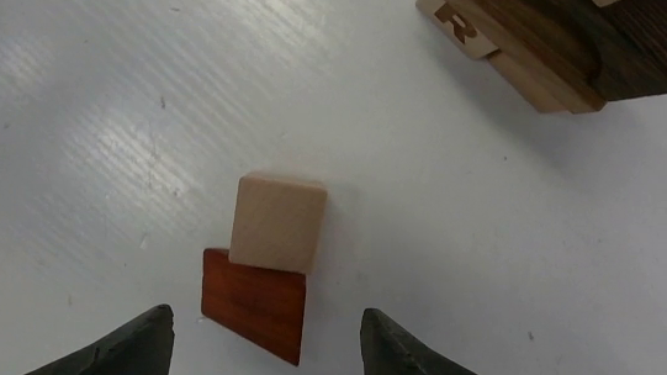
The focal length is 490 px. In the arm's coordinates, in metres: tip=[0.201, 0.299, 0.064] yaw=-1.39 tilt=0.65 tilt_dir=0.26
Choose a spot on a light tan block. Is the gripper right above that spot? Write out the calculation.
Light tan block: at (279, 214)
Going straight down, the gripper lands at: (271, 300)
Error right in the image ≈ 0.002 m
Error up in the image ≈ 0.030 m
Image right, in the arm's axes = (cos(yaw), sin(yaw)) = (cos(-1.39), sin(-1.39)) = (0.180, -0.984)
Image up, in the arm's axes = (-sin(yaw), cos(yaw)) = (0.984, 0.180)
Move = error right × image right + error up × image up = 0.002 × (0.180, -0.984) + 0.030 × (0.984, 0.180) = (0.030, 0.003) m
Goal = tip + move = (0.201, 0.299) + (0.030, 0.003) = (0.231, 0.302) m
Length of the move = √(0.030² + 0.003²) = 0.030 m
Lined up (within 0.02 m)? 0.030 ≥ 0.02, so no
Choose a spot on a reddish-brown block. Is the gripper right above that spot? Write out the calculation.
Reddish-brown block: at (257, 302)
Going straight down, the gripper lands at: (271, 300)
Error right in the image ≈ -0.006 m
Error up in the image ≈ -0.003 m
Image right, in the arm's axes = (cos(yaw), sin(yaw)) = (cos(-1.39), sin(-1.39)) = (0.180, -0.984)
Image up, in the arm's axes = (-sin(yaw), cos(yaw)) = (0.984, 0.180)
Move = error right × image right + error up × image up = -0.006 × (0.180, -0.984) + (-0.003) × (0.984, 0.180) = (-0.004, 0.005) m
Goal = tip + move = (0.201, 0.299) + (-0.004, 0.005) = (0.197, 0.304) m
Length of the move = √((-0.004)² + 0.005²) = 0.006 m
Lined up (within 0.02 m)? 0.006 < 0.02, so yes
